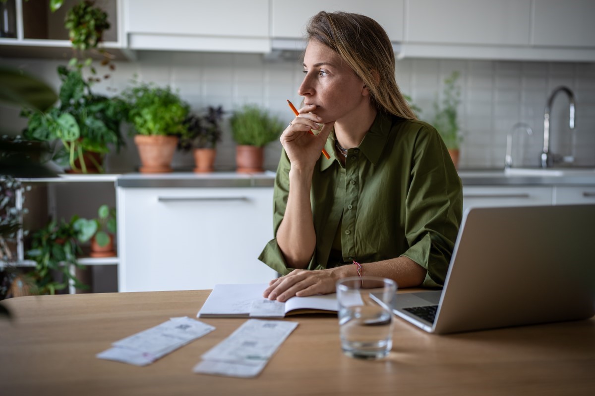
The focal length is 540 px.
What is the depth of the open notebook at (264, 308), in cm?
99.1
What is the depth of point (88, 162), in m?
2.67
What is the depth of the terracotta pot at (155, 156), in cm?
270.9
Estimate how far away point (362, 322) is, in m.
0.75
